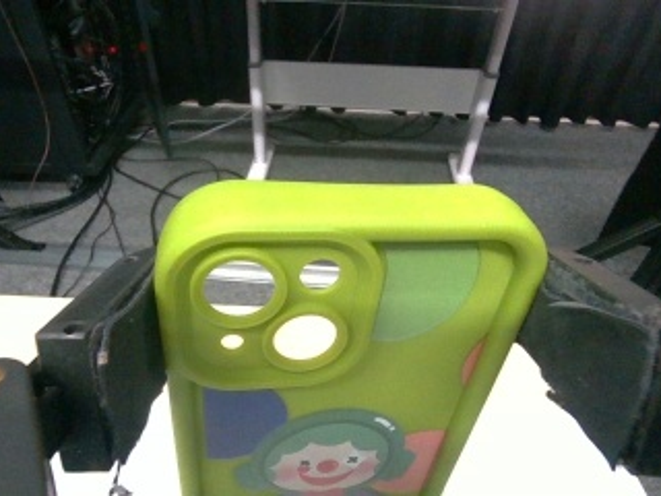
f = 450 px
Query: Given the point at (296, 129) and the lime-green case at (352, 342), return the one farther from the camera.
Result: point at (296, 129)
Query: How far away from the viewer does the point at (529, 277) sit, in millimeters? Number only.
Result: 84
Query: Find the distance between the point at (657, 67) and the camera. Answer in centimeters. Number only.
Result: 189.7
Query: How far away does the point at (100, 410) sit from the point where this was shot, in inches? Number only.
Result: 2.5
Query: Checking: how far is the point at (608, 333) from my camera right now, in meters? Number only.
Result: 0.073
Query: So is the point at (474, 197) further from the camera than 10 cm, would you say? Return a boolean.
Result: False
